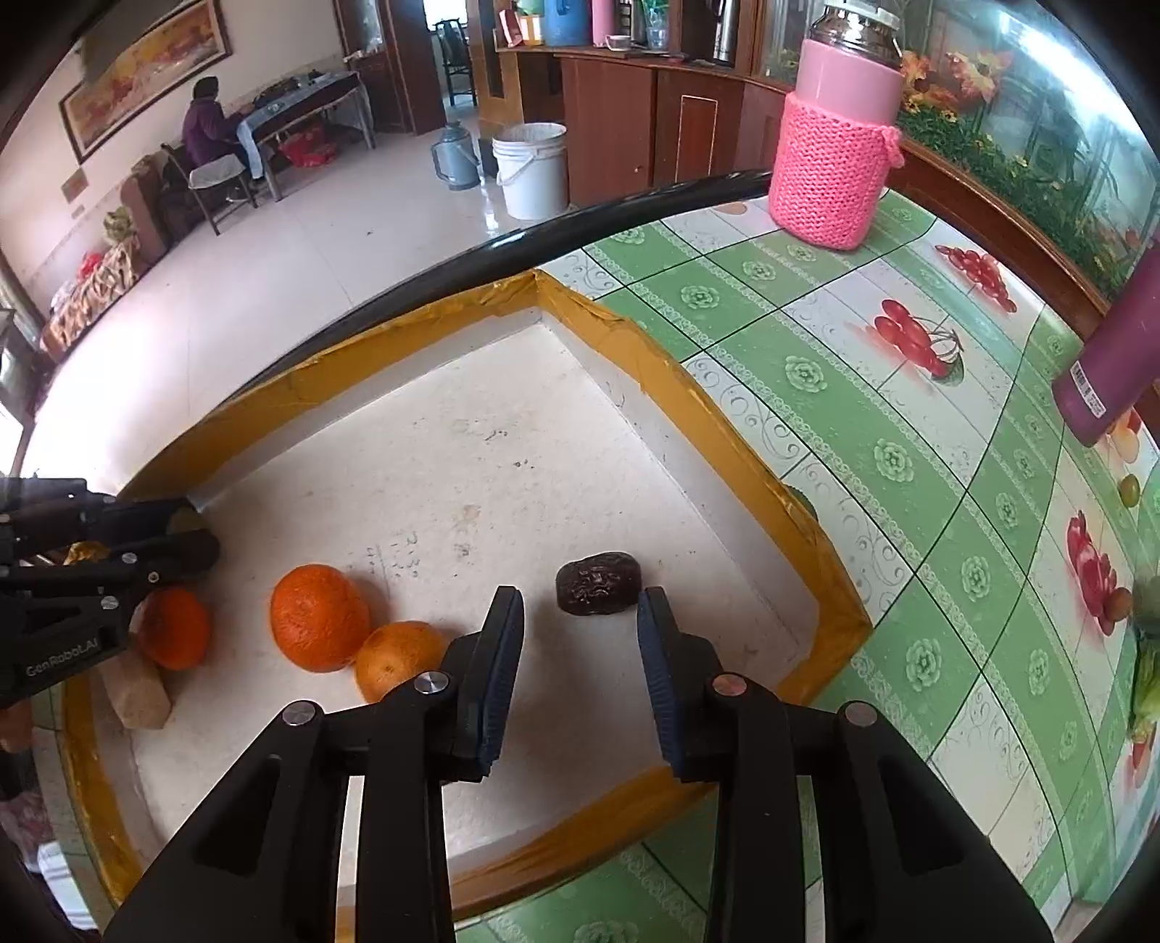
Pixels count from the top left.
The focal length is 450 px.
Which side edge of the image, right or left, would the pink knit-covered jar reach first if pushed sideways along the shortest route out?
Right

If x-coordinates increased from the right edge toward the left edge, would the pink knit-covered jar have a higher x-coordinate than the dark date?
No

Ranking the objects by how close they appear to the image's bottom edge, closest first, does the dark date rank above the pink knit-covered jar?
Yes

